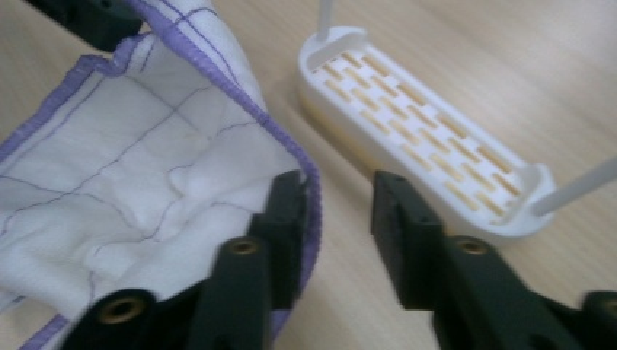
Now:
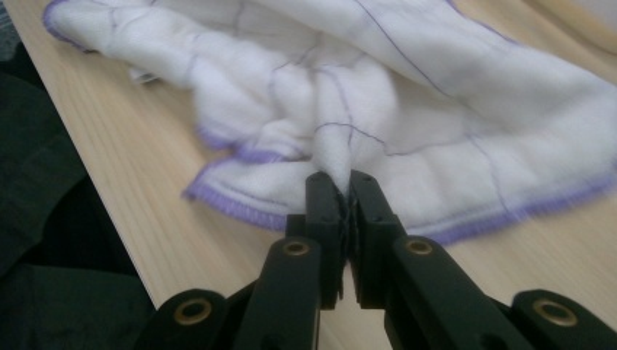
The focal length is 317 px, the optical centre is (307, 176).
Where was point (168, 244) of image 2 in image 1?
out of view
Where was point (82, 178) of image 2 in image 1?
out of view
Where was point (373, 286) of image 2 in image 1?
on the gripper
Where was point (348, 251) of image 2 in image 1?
on the gripper
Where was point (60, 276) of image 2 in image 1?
out of view
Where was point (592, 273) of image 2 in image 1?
out of view
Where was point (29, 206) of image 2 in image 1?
out of view
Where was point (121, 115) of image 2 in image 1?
out of view
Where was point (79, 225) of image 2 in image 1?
out of view
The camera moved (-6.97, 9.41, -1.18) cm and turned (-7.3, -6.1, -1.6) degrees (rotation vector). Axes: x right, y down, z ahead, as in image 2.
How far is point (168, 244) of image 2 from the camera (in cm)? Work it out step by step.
Match in image 1: out of view, so can't triangulate
Estimated depth ≈ 13.2 cm
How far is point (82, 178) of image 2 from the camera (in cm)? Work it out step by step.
Match in image 1: out of view, so can't triangulate
Estimated depth ≈ 24.4 cm
